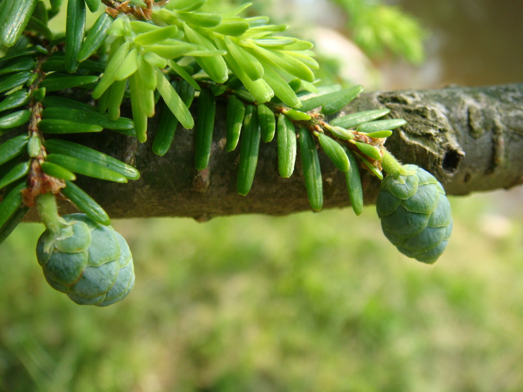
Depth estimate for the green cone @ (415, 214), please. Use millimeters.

86mm

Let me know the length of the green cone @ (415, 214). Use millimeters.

15mm

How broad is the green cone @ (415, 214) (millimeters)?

11mm

